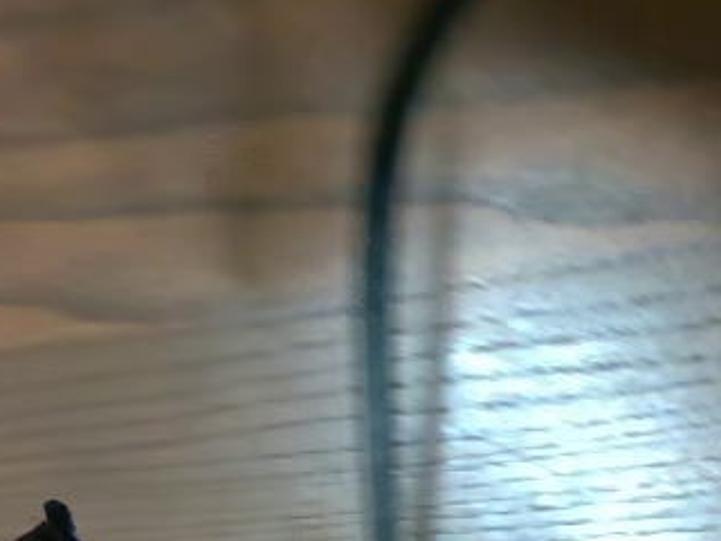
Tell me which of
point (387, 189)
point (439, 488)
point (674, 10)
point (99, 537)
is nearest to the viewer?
point (674, 10)

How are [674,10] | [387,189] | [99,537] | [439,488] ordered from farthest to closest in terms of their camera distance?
[99,537] > [439,488] > [387,189] > [674,10]

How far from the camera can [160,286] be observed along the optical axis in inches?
5.26

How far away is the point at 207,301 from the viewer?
132 mm

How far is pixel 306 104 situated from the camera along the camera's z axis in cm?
11.3

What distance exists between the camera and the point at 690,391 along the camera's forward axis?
115mm

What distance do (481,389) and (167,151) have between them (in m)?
0.066

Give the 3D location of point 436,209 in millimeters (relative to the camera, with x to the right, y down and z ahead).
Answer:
(12, -9, 114)

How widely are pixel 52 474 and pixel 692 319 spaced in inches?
5.26

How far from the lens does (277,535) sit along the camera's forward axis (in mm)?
152

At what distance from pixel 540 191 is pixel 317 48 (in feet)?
0.129

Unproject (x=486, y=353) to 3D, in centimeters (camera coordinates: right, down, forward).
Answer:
(2.2, 1.4, 12.2)

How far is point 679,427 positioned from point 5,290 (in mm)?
125

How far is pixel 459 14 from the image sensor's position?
0.102 m

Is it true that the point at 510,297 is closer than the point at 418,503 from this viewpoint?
Yes

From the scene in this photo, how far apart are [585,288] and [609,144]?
0.91 inches

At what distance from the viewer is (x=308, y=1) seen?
0.350 feet

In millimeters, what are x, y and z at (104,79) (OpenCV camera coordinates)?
(-40, -30, 120)

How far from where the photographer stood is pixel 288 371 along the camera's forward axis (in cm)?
13.4

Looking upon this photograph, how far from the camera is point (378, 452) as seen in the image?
136mm

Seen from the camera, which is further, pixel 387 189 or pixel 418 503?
pixel 418 503

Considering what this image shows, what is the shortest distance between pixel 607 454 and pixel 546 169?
0.053 meters

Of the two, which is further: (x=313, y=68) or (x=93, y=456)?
(x=93, y=456)
